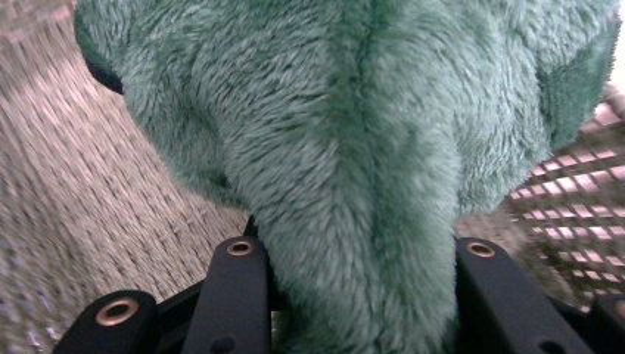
Depth-wise, pixel (x=407, y=182) or pixel (x=565, y=224): which comes first?
Answer: pixel (x=407, y=182)
Tell me the distance between the camera and pixel (x=603, y=199).
Answer: 0.146 m
Which one is more in the foreground, pixel (x=167, y=180) or the plush toy at (x=354, y=170)?
Answer: the plush toy at (x=354, y=170)
Pixel (x=207, y=255) — depth?
Answer: 0.212 m
Q: distance between the plush toy at (x=354, y=170) and pixel (x=434, y=223)?
Answer: 0.019 m
Let me know the depth of pixel (x=434, y=223).
Answer: 0.064 m
Where along the depth axis is pixel (x=323, y=322), counting from the camera?
Answer: 0.065 m
Tell me how far it is between pixel (x=603, y=199) and pixel (x=207, y=255).
Answer: 0.219 m
